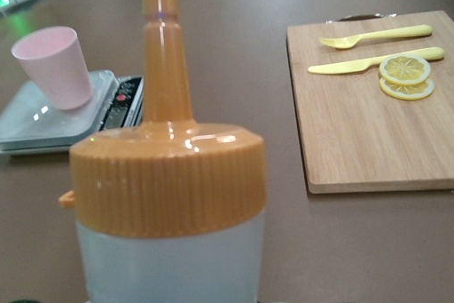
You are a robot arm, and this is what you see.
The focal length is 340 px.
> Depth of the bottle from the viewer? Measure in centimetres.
Its depth is about 6.9cm.
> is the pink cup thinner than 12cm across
yes
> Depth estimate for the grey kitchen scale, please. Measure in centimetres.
Approximately 43.8cm.
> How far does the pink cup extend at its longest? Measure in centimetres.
Best guess, 10.3cm.
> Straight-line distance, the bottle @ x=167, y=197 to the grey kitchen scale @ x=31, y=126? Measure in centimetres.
Roughly 43.7cm.
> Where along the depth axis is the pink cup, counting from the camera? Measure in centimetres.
40.2cm from the camera.
